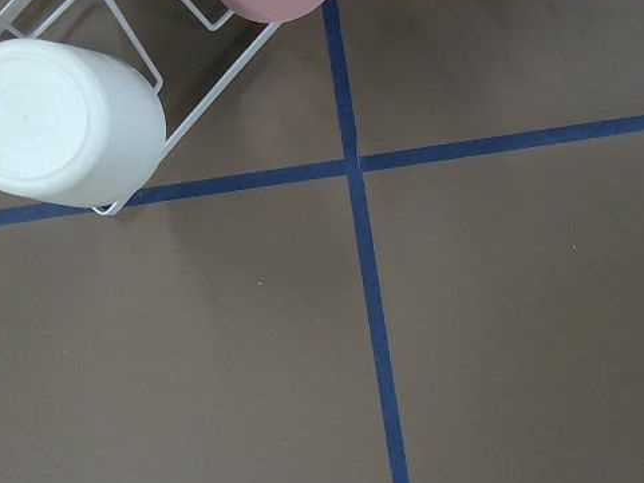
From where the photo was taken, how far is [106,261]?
376mm

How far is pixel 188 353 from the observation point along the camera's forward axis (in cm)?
37.8

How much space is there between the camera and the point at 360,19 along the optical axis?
0.38 metres

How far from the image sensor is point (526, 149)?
378mm

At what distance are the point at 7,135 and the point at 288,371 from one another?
0.700ft

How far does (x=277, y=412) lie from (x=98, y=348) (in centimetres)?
11.6

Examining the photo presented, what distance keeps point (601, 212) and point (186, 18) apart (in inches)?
10.97

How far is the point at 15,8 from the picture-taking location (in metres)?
0.38

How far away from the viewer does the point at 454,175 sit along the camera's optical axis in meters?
0.38

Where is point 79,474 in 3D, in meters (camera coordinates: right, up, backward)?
(-0.147, -0.141, -0.378)

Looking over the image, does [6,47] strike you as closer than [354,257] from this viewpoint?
Yes

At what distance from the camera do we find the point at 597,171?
37.8 cm

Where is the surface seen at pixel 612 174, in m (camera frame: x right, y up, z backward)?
(0.175, 0.041, -0.378)

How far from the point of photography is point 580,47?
0.38 meters

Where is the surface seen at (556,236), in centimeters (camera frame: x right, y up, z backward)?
(14.1, 0.3, -37.8)

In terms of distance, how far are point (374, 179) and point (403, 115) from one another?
1.69 inches

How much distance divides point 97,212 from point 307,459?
196 mm

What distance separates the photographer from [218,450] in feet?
1.24

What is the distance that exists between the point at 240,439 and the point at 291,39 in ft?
0.80
